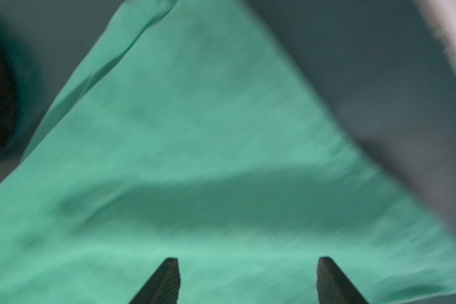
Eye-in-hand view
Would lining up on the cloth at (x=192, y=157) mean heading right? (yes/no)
no

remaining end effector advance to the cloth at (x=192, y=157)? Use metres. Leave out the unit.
0.075

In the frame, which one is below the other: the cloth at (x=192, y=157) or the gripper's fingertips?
the gripper's fingertips

